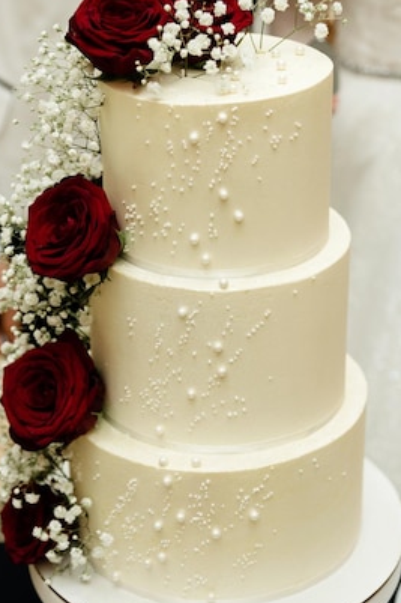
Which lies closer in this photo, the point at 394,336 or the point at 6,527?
the point at 6,527

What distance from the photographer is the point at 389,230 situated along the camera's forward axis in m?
2.20

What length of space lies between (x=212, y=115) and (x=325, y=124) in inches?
5.6

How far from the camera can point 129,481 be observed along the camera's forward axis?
4.01 ft

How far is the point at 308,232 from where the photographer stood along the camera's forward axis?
1.20 meters

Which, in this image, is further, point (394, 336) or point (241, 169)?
point (394, 336)

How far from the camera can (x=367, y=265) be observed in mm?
2200

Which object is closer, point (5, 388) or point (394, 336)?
point (5, 388)

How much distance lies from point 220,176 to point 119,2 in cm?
20

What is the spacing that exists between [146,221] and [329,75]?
0.24 m

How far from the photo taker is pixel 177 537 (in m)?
1.22

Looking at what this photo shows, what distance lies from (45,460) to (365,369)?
957 millimetres

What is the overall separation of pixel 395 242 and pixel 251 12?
3.48ft

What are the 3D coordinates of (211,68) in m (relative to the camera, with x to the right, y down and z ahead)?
(0.01, -0.23, 1.13)

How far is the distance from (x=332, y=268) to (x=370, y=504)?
1.20ft

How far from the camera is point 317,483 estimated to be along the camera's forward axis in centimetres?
124

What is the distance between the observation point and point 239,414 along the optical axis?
1199 mm

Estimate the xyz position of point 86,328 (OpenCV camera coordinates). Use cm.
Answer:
(-13, 3, 131)

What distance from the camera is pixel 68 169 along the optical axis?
1249 millimetres

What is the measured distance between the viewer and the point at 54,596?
127 centimetres

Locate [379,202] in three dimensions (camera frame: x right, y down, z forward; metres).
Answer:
(0.35, -0.20, 2.22)
